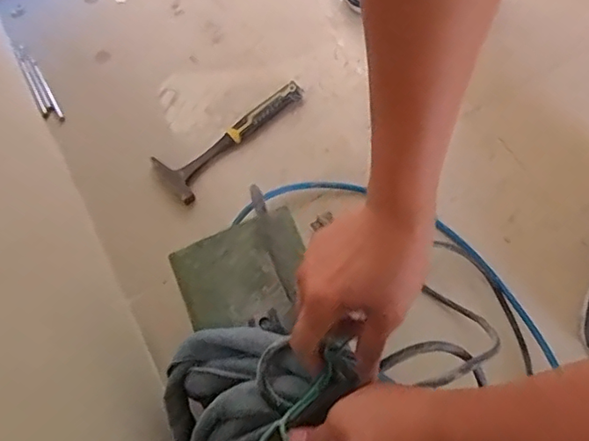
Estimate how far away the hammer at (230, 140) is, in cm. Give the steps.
Edge pixels: (157, 175), (302, 94)
Real size parallel to the image plane ≈ 27.1 cm
Size in the image = sqrt((302 - 157)^2 + (175 - 94)^2) = 166 px
Focal length ≈ 530 px
Depth = focal length * real size / size in the image = 530 * 27.1 / 166 = 86.5 cm
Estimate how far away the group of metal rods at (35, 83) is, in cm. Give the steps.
Edge pixels: (17, 45), (58, 121)
Real size parallel to the image plane ≈ 14.7 cm
Size in the image = sqrt((58 - 17)^2 + (121 - 45)^2) = 86 px
Depth = focal length * real size / size in the image = 530 * 14.7 / 86 = 90.6 cm
